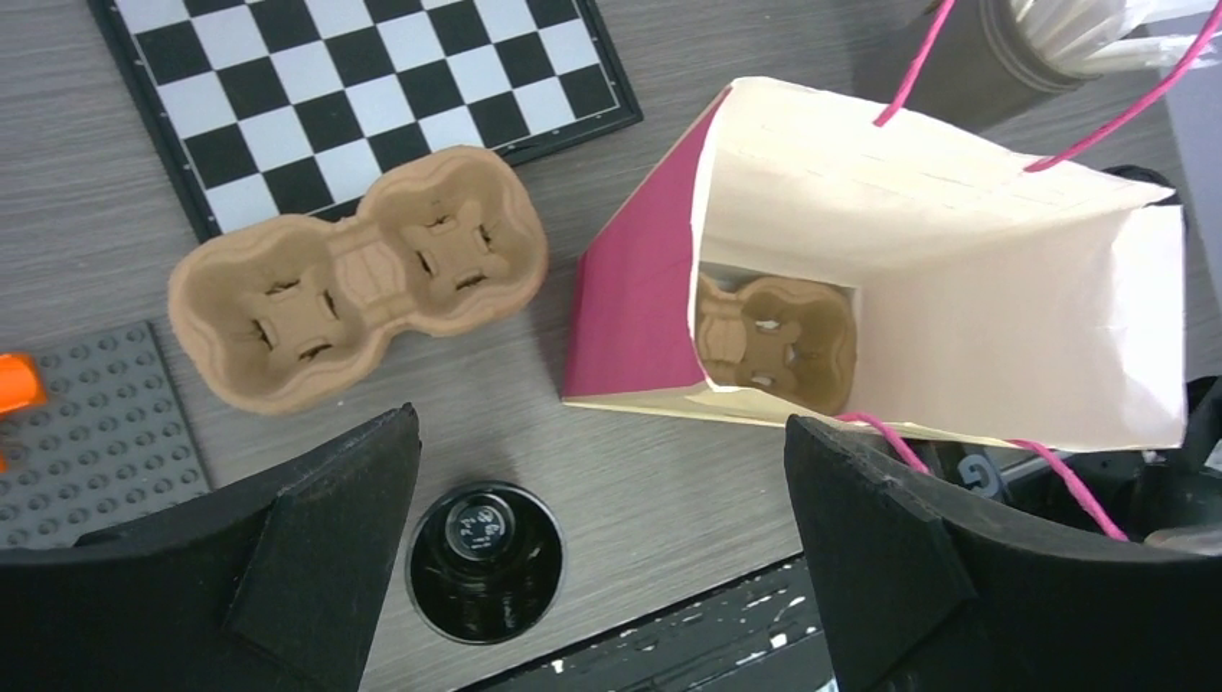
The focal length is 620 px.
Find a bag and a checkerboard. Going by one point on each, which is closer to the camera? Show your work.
Bag: pixel (1003, 270), depth ≈ 33.5 cm
Checkerboard: pixel (299, 92), depth ≈ 41.3 cm
Depths: 33.5 < 41.3
Answer: bag
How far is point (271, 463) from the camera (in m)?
0.42
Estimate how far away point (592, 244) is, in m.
0.42
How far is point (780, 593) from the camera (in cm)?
50.1
